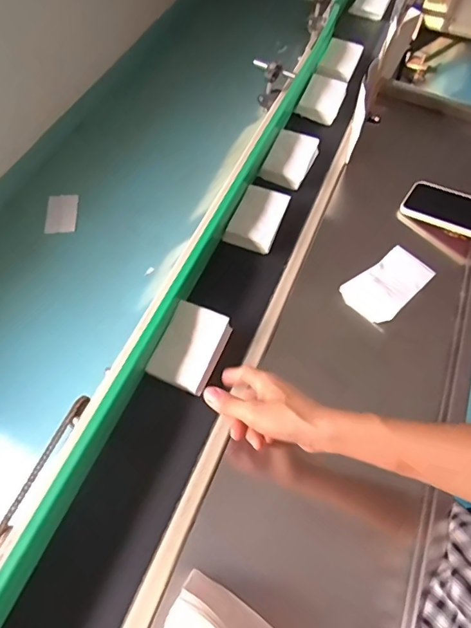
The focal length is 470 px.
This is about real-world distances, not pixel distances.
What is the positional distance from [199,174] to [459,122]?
1428 millimetres

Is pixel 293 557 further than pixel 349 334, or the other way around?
pixel 293 557

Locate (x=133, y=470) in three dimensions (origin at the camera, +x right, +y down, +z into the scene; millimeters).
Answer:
(-143, 220, 652)

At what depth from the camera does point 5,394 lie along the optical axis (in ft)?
7.00

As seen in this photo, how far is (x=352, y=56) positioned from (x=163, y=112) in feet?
4.82

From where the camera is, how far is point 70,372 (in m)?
2.27

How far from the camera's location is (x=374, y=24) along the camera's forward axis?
43.39 inches

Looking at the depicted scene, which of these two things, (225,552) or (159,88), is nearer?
(225,552)

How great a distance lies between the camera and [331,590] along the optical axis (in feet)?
3.35

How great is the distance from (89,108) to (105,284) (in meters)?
0.91

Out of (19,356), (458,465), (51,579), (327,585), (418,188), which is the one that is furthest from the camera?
(19,356)

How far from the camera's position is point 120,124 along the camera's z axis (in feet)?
7.49

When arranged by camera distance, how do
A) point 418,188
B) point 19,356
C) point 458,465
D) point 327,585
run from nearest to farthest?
point 458,465
point 418,188
point 327,585
point 19,356

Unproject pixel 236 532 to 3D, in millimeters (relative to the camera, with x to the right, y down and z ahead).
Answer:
(2, 493, 1049)

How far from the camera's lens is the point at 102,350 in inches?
91.36

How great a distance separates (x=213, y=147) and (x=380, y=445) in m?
1.95

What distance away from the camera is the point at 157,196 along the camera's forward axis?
2.17 metres

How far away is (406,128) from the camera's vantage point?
0.88 meters

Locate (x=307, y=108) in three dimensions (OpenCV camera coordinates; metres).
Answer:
(0.131, -0.376, 0.851)

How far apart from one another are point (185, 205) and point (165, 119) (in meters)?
0.45

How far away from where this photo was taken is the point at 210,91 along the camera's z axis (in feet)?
7.34

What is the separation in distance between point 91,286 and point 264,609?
159.8 centimetres

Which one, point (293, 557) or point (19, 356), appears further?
point (19, 356)
